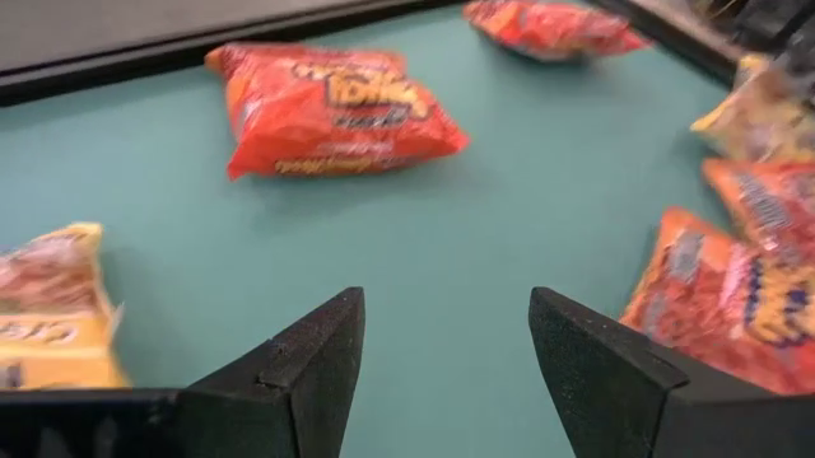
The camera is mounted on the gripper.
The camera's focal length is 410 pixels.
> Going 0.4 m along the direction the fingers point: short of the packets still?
No
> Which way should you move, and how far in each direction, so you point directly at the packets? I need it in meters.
Go 0.059 m to the left and 0.041 m up.
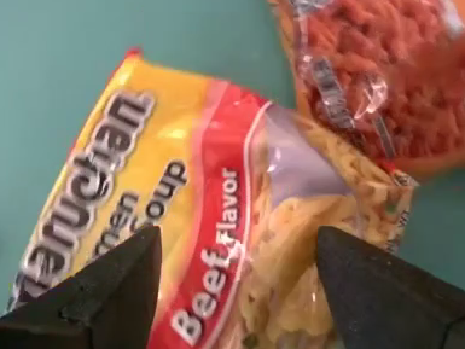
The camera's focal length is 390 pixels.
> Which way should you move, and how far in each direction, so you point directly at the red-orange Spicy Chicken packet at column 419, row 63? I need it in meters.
Go 0.045 m to the right and 0.048 m up.
